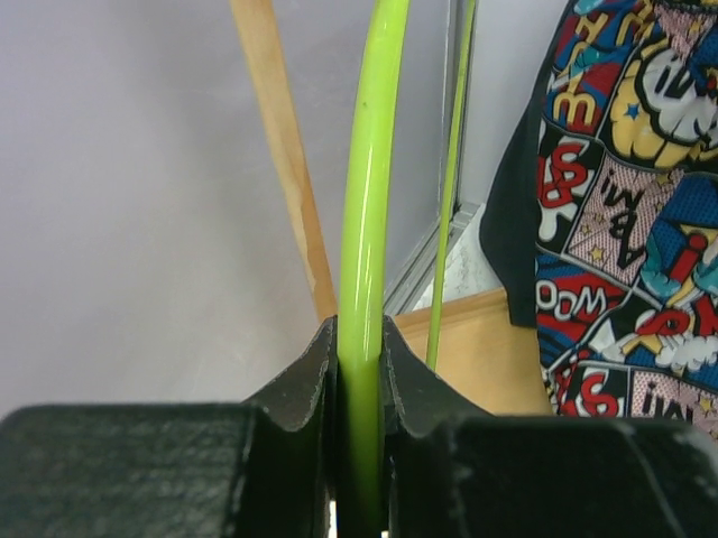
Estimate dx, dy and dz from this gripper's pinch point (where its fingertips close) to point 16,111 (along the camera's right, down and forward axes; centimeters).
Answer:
(-17.7, -10.0, 7.3)

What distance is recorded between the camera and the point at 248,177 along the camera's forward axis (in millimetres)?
379

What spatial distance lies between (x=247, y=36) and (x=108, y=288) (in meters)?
0.208

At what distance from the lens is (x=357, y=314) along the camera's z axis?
11.0 cm

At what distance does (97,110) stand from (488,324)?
0.553 meters

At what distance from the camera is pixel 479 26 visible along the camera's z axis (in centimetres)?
62.5

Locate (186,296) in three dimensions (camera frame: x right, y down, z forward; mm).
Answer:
(-150, 22, 367)

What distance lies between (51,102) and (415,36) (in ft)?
1.482

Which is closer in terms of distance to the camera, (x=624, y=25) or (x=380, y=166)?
(x=380, y=166)

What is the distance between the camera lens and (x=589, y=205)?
476 mm

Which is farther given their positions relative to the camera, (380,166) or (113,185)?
(113,185)

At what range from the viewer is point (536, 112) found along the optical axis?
1.684 feet

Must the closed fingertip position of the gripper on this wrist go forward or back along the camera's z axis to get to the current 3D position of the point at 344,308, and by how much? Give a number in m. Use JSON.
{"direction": "back", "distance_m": 0.037}

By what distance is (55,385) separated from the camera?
29.3 centimetres

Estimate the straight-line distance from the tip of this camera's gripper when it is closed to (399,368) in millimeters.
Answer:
53

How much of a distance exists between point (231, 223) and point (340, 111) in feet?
0.593

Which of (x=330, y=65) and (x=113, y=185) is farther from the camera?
(x=330, y=65)

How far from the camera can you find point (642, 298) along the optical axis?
0.446 m

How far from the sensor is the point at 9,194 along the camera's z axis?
0.232 m

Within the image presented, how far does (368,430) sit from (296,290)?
42.0cm

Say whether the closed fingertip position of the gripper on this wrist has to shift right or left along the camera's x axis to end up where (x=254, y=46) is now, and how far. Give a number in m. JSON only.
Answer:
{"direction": "left", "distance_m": 0.045}

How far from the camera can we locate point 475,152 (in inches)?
30.48

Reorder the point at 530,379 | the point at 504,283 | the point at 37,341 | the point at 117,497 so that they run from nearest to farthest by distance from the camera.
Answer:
1. the point at 117,497
2. the point at 37,341
3. the point at 530,379
4. the point at 504,283

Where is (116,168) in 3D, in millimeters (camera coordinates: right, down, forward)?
(-158, -64, 276)

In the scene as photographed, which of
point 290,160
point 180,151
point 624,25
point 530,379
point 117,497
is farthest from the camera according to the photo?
point 530,379

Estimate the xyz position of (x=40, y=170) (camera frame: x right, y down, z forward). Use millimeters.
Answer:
(-179, -55, 240)

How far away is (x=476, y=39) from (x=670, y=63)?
0.343 m
